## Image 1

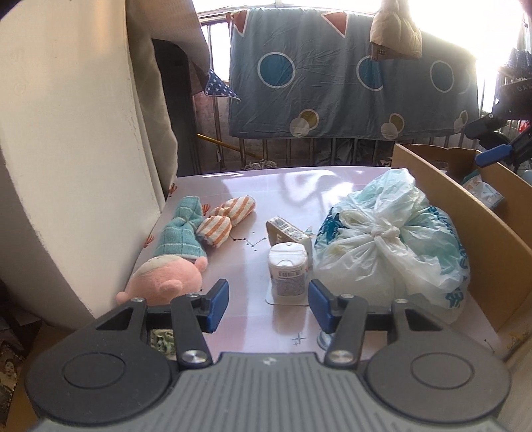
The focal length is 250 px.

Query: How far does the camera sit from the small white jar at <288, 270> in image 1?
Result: Roughly 26.2 centimetres.
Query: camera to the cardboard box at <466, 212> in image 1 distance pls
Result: Roughly 26.2 centimetres.
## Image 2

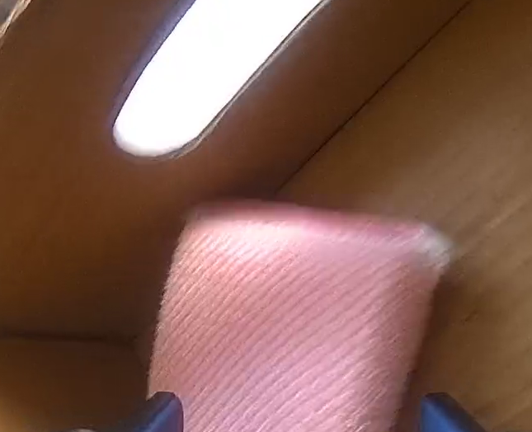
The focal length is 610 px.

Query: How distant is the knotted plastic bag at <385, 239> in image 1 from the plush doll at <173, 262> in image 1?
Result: Roughly 24.2 centimetres.
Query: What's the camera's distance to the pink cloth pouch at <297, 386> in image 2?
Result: Roughly 15.3 centimetres.
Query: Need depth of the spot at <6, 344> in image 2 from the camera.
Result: Roughly 16.8 centimetres.
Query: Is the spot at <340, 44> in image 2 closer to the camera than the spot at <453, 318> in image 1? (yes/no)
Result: Yes.
